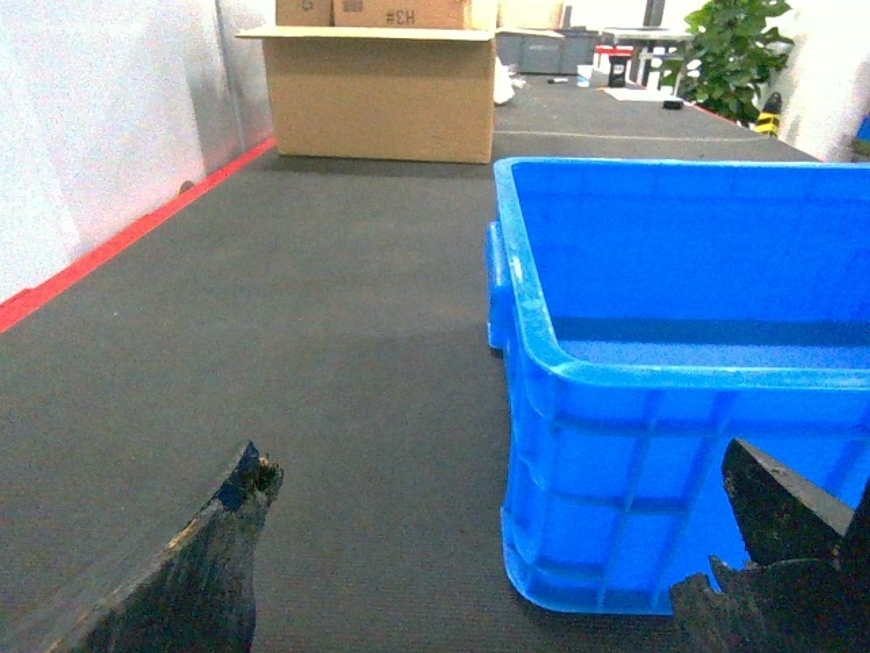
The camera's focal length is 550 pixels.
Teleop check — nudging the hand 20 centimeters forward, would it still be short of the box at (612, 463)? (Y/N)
N
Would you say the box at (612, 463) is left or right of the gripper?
right
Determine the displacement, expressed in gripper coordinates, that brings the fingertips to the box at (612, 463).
6.4 centimeters right / 9.9 centimeters down / 10.4 centimeters forward
